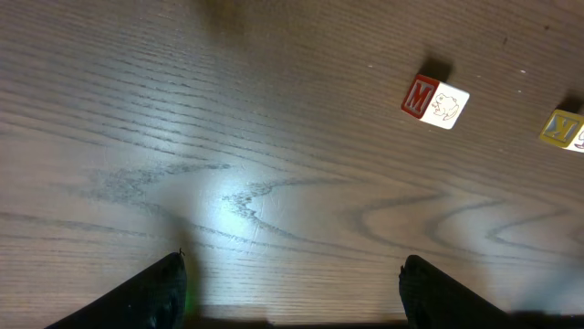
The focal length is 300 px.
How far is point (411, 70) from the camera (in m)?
0.231
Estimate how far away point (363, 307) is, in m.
0.361
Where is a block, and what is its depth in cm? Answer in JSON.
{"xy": [434, 101], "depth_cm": 21.3}
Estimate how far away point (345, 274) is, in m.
0.325
